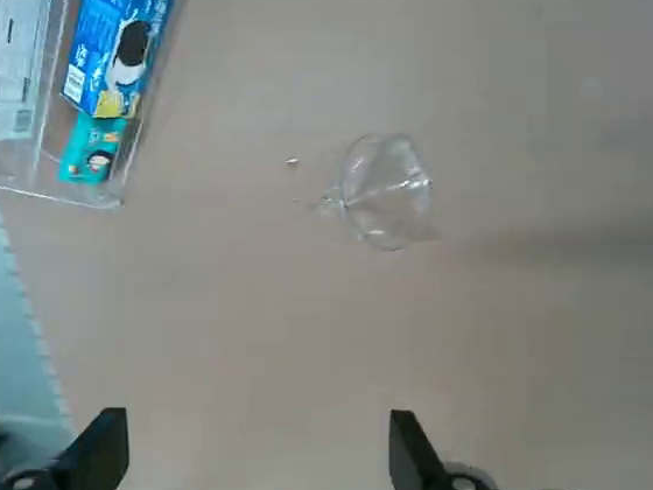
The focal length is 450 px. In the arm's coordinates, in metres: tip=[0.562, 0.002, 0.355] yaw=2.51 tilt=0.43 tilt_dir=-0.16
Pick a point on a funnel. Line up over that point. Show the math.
Funnel: pixel (383, 193)
Where the gripper would land: (415, 217)
Gap right in the picture ≈ -0.035 m
Gap up in the picture ≈ 0.024 m
Picture right, in the arm's axes = (cos(yaw), sin(yaw)) = (cos(2.51), sin(2.51)) = (-0.807, 0.590)
Picture up, in the arm's axes = (-sin(yaw), cos(yaw)) = (-0.590, -0.807)
Move = gap right × picture right + gap up × picture up = -0.035 × (-0.807, 0.590) + 0.024 × (-0.590, -0.807) = (0.014, -0.040) m
Target = tip + move = (0.562, 0.002) + (0.014, -0.040) = (0.576, -0.038) m
Distance to move = √(0.014² + (-0.040)²) = 0.042 m
Lined up before the move (within 0.02 m)? 0.042 ≥ 0.02, so no
